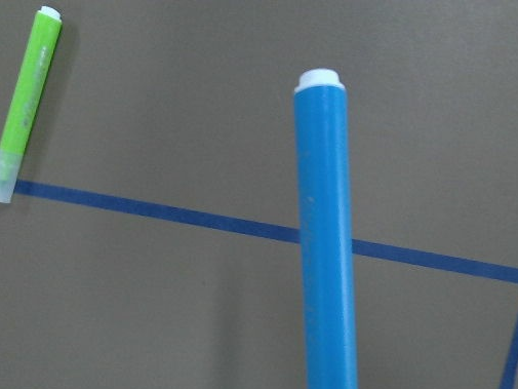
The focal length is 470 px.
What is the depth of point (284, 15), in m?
0.324
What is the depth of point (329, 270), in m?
0.123
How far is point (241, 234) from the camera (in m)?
0.343
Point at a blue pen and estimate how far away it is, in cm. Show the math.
Position in the image: (320, 96)
Edges: (304, 281), (352, 280)
Apparent span = sqrt((352 - 304)**2 + (281 - 280)**2) = 48 px
Real span ~ 1.3 cm
Depth = focal length * real span / apparent span = 470 * 1.3 / 48 = 12.7 cm
